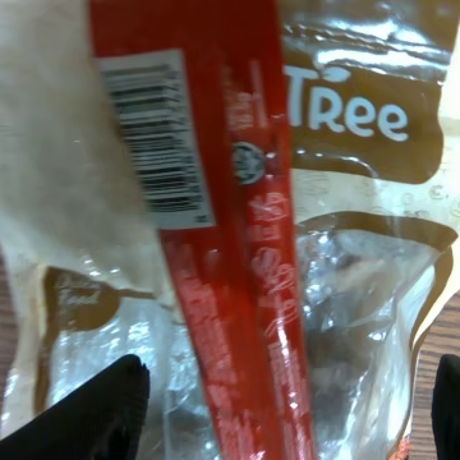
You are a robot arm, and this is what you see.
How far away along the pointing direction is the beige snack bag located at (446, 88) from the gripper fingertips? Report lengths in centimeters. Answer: Roughly 2.6 centimeters.
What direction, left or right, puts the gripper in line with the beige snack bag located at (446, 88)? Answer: Right for the beige snack bag located at (446, 88).
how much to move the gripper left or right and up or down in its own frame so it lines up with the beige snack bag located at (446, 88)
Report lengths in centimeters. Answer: Go 3.7 centimeters to the right and 6.0 centimeters up.
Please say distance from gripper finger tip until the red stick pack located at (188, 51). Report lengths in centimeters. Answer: 7.0 centimeters away.
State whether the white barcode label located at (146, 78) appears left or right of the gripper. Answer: The white barcode label located at (146, 78)? left.
